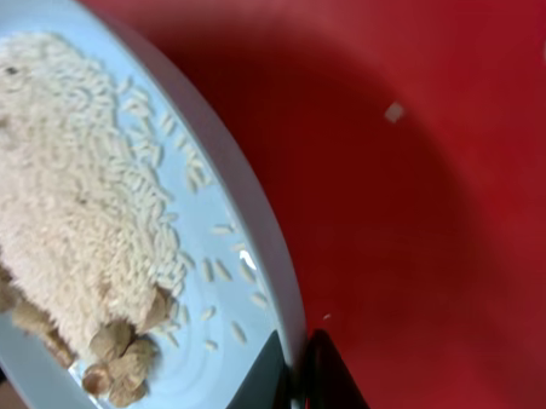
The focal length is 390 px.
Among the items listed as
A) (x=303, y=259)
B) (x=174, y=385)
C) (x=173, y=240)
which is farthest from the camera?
(x=303, y=259)

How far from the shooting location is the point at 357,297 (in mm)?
141

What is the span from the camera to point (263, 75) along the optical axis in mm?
129

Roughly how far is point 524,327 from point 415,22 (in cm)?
10.0

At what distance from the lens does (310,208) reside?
0.138m

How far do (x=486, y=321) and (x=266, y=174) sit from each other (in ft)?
0.293

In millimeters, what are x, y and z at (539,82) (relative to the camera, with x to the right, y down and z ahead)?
(70, -32, 98)

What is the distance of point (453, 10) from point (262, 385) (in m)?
0.102

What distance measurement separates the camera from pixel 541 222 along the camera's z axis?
0.353 feet

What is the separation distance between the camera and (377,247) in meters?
0.132

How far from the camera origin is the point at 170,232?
0.324ft

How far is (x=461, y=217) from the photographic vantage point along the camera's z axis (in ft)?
0.383

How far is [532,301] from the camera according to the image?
4.55 inches

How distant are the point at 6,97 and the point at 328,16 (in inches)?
3.72

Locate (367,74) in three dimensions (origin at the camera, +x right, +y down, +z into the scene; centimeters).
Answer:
(2.8, -3.9, 11.5)

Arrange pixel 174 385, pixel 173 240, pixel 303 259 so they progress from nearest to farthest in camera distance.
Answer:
pixel 173 240, pixel 174 385, pixel 303 259

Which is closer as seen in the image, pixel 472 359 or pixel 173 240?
pixel 173 240

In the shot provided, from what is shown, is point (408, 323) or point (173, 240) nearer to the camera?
point (173, 240)

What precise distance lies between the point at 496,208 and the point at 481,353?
5.3cm

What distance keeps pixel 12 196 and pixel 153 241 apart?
6.0cm

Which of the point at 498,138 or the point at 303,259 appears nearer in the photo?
the point at 498,138

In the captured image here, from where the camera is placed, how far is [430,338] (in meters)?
0.134

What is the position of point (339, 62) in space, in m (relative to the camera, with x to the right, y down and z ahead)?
(0.020, -0.043, 0.118)
